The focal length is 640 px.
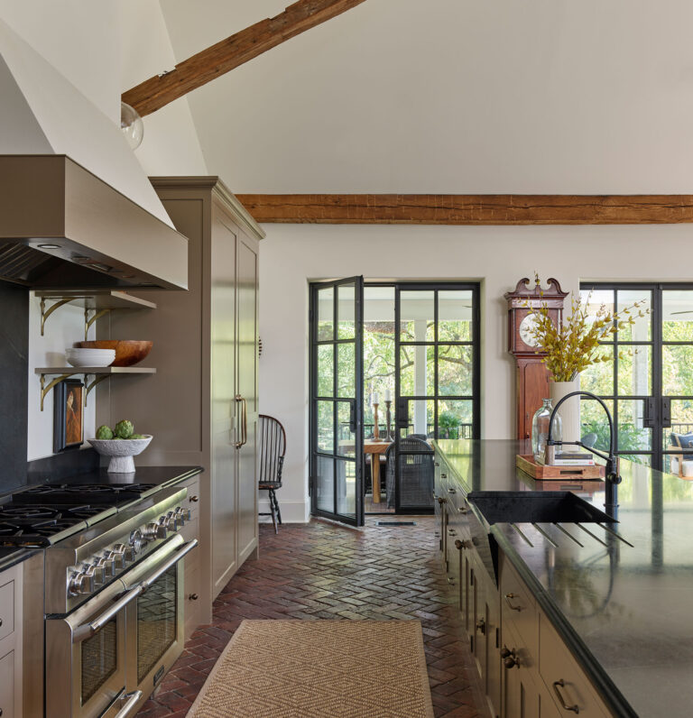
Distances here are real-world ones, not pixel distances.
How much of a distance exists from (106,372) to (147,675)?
1.32 metres

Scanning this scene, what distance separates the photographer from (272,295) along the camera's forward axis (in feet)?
19.1

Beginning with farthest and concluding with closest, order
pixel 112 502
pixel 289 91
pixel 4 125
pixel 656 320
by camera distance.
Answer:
pixel 656 320
pixel 289 91
pixel 112 502
pixel 4 125

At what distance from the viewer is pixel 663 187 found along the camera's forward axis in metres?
5.60

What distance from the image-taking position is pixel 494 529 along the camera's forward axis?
1906mm

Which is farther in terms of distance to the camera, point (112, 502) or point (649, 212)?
point (649, 212)

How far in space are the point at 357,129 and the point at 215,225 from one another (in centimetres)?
219

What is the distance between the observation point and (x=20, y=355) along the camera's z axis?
2793 millimetres

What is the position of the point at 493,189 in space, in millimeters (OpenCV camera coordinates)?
(1295, -1494, 5637)

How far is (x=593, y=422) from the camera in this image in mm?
6004

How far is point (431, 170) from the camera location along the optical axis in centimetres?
547

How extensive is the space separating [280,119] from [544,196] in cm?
239

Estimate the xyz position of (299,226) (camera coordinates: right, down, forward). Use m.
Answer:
(-0.43, -1.20, 5.80)

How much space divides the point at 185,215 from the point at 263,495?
3.13m

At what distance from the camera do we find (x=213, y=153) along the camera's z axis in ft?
17.7

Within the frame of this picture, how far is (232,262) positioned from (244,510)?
1633mm

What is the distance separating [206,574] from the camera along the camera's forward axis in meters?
3.38

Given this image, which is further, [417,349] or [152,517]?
[417,349]

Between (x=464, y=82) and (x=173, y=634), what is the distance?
4.28 m

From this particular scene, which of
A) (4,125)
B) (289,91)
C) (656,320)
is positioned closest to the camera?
(4,125)

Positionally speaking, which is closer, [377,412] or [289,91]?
[289,91]

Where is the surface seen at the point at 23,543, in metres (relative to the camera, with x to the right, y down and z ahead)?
(-0.93, 0.53, 1.84)

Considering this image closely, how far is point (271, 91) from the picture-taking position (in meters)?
4.98
